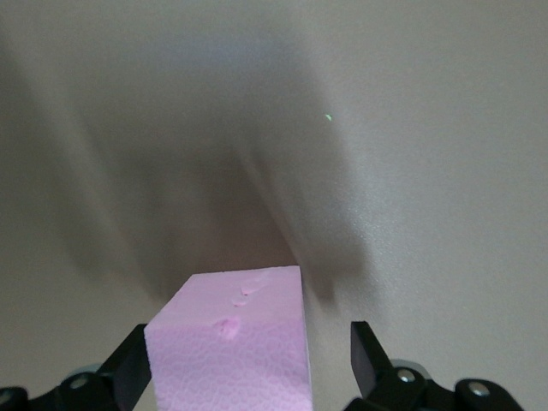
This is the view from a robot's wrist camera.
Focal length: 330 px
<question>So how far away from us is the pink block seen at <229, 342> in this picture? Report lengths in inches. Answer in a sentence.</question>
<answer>The camera sees the pink block seen at <229, 342> at a depth of 4.7in.</answer>
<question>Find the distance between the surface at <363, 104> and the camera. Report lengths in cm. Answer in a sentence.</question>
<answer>The depth of the surface at <363, 104> is 16.6cm.</answer>
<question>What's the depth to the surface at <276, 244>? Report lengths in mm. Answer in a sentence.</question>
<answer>The distance from the camera to the surface at <276, 244> is 176mm.</answer>
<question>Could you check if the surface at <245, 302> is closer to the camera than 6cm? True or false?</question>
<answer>false</answer>
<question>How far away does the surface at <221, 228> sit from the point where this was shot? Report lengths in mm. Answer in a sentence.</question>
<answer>The surface at <221, 228> sits 176mm from the camera.</answer>
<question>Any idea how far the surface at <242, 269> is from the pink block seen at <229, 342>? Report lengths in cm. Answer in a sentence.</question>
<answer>The segment joining the surface at <242, 269> and the pink block seen at <229, 342> has a length of 6.2cm.</answer>
